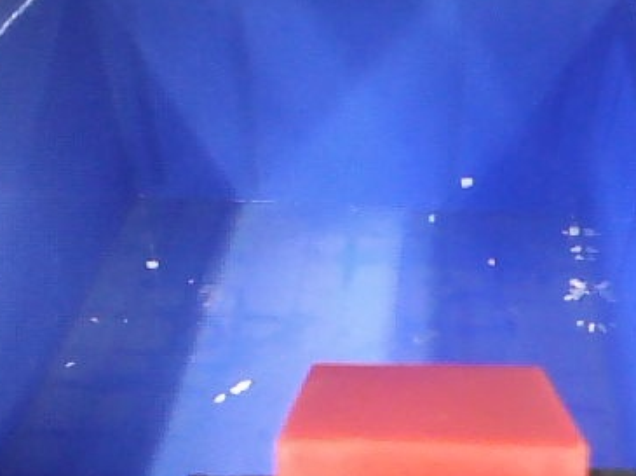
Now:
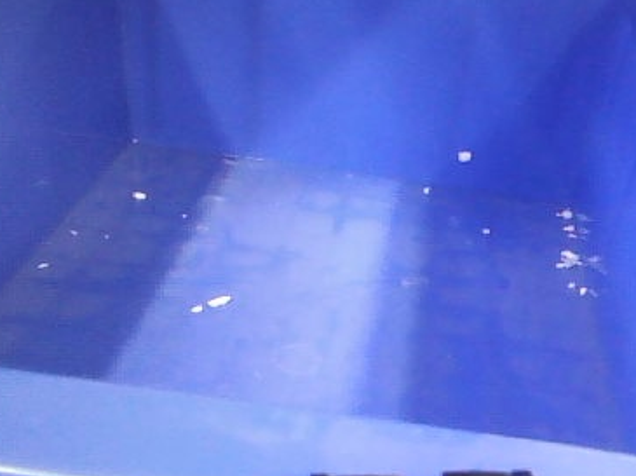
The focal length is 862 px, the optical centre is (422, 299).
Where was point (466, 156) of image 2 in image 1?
[468, 181]
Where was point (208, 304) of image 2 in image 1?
[230, 391]
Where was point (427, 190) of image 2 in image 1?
[433, 219]
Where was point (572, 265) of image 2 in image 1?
[580, 296]
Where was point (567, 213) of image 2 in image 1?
[573, 229]
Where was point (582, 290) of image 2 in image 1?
[591, 326]
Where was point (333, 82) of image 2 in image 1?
[329, 125]
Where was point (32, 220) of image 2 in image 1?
[53, 321]
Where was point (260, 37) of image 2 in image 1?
[252, 89]
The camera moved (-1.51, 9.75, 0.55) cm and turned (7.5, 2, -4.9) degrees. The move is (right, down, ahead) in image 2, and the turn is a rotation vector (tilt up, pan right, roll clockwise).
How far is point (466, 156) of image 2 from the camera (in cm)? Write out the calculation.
In image 1: (468, 181)
Lens distortion: small
Corrected for the turn = (468, 181) rotated by (-7.5, -2, 4.9) degrees = (443, 298)
Shift in y = 298 - 156 = 142 px
Pixels from centre = 298 - 299 = -1 px
Depth = (focal length * move down - pixels from centre * move ahead) / shift = (862 * 9.75 - (-1) * 0.55) / 142 = (8404.5 - (-0.55)) / 142 = 8405.05 / 142 = 59.2 cm
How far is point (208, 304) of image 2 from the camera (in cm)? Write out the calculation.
In image 1: (230, 391)
Lens distortion: small
Corrected for the turn = (230, 391) rotated by (-7.5, -2, 4.9) degrees = (181, 490)
Shift in y = 490 - 304 = 186 px
Pixels from centre = 490 - 299 = 191 px
Depth = (focal length * move down - pixels from centre * move ahead) / shift = (862 * 9.75 - 191 * 0.55) / 186 = (8404.5 - 105.05) / 186 = 8299.45 / 186 = 44.6 cm
